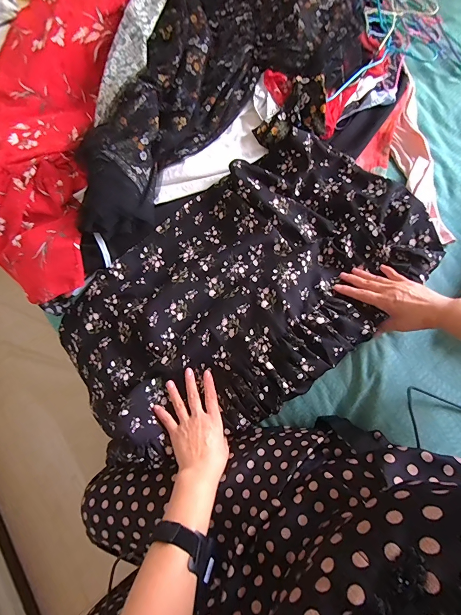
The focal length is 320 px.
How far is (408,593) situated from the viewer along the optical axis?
0.629ft

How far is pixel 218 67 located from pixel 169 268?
16.67 inches

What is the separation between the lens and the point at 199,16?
65.2 cm

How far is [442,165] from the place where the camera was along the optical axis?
67.4cm

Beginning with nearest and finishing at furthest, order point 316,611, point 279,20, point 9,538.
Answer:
1. point 316,611
2. point 279,20
3. point 9,538

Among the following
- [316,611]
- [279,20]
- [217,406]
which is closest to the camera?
[316,611]

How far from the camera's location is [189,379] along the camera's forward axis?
0.531 metres

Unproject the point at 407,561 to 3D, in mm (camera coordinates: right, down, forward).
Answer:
(114, 164, 204)

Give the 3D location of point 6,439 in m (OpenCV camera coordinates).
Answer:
(-0.788, 0.465, 1.112)

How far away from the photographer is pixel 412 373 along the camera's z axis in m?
0.532

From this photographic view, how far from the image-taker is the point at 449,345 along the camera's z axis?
54.2cm

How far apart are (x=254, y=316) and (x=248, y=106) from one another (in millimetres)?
449

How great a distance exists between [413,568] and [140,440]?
13.93 inches

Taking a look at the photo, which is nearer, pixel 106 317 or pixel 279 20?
pixel 106 317

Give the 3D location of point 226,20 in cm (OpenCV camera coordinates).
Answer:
(-0.9, -62.1, 68.4)

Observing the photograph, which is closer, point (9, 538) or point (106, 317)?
point (106, 317)

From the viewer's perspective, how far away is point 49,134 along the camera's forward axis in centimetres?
65.2

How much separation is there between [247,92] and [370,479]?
71.1cm

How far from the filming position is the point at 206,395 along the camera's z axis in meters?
0.510

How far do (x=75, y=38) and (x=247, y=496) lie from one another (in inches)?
36.11

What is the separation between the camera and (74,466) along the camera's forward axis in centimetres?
134.0

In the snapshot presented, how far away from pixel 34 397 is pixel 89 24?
4.569 feet

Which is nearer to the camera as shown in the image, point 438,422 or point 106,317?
point 438,422
